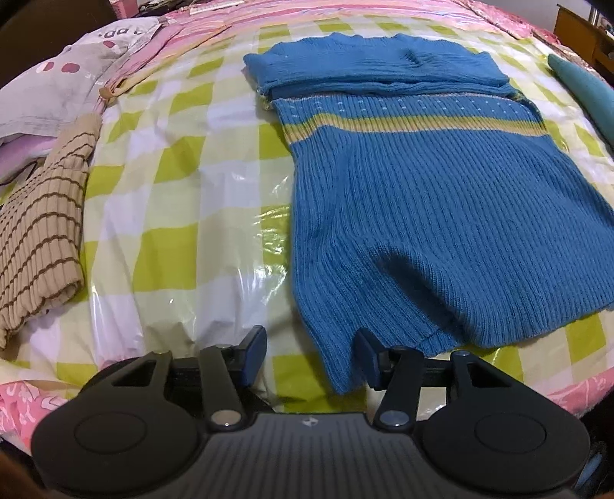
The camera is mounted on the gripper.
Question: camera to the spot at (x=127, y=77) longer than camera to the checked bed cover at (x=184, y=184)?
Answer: yes

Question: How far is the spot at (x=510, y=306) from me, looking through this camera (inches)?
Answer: about 6.1 in

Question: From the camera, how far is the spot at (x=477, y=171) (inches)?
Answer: about 8.1 in

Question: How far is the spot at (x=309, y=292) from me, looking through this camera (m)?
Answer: about 0.167 m

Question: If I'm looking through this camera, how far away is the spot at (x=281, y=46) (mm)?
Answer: about 318 mm

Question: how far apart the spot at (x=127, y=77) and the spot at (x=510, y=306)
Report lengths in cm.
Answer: about 72.0 cm

